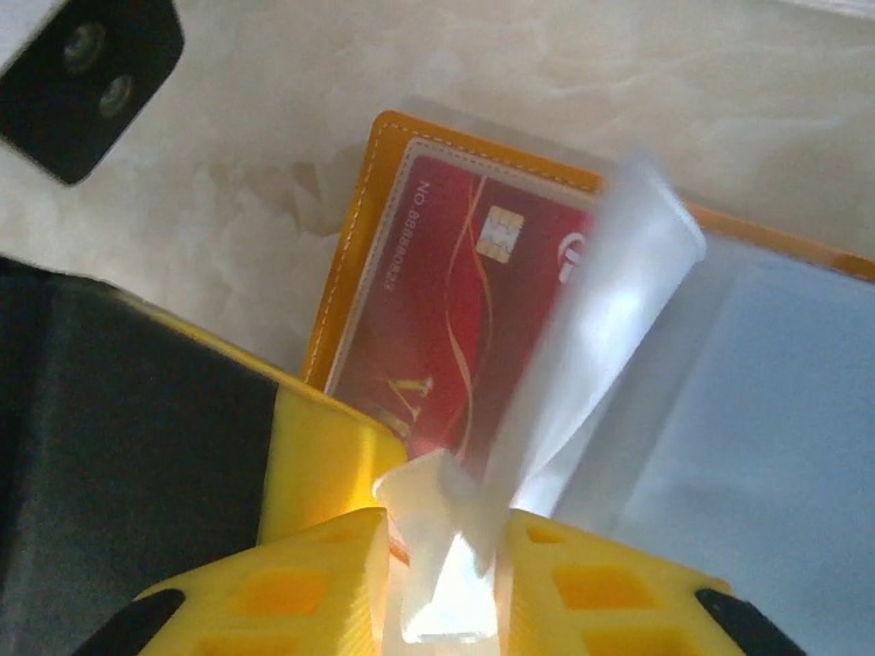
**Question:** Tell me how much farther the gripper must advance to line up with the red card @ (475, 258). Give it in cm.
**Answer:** ~5.2 cm

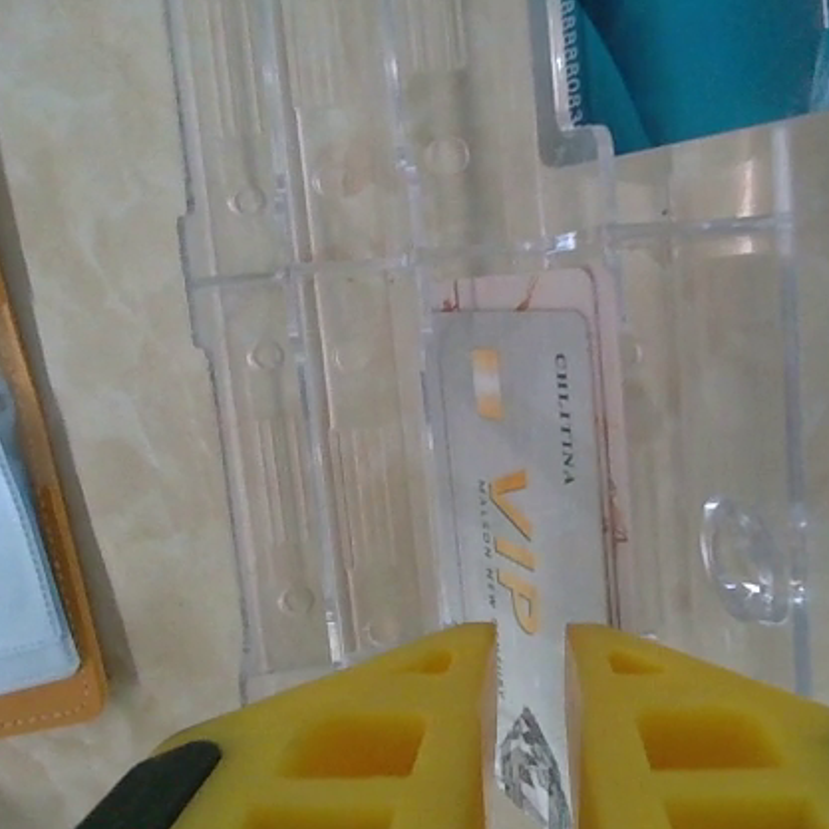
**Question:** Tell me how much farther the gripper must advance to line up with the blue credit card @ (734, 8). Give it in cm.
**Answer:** ~3.4 cm

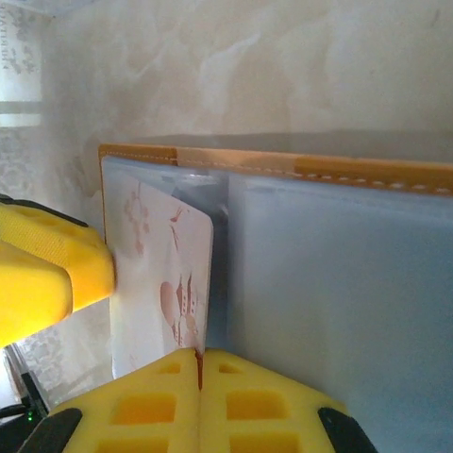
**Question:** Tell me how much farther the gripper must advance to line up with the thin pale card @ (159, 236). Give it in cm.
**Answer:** ~2.4 cm

